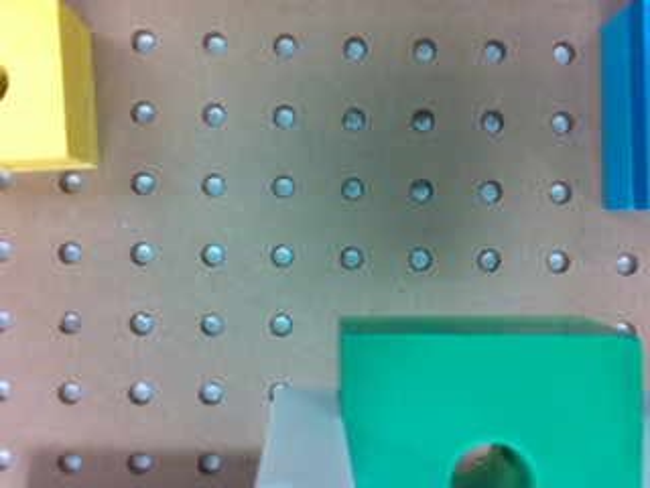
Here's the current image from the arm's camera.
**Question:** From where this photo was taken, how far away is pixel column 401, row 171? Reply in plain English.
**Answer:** Seen from the camera, pixel column 401, row 171 lies at a depth of 22.0 cm.

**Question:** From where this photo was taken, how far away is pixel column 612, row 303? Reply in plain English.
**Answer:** Seen from the camera, pixel column 612, row 303 lies at a depth of 22.3 cm.

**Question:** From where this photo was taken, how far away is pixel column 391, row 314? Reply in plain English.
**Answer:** Seen from the camera, pixel column 391, row 314 lies at a depth of 22.1 cm.

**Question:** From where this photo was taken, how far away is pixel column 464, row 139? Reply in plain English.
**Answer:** Seen from the camera, pixel column 464, row 139 lies at a depth of 22.1 cm.

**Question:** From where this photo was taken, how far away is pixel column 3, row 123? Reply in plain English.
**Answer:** Seen from the camera, pixel column 3, row 123 lies at a depth of 18.8 cm.

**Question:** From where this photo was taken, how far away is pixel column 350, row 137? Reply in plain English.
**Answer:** Seen from the camera, pixel column 350, row 137 lies at a depth of 22.0 cm.

